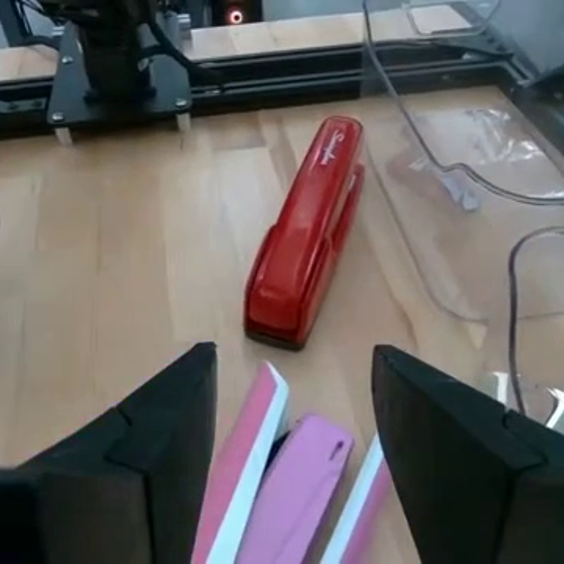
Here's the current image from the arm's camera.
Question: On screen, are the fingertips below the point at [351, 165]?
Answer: yes

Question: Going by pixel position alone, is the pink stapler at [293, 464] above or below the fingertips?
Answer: below

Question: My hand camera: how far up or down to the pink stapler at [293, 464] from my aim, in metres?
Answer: 0.102 down

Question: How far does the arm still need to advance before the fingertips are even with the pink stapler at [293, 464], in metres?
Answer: 0.089

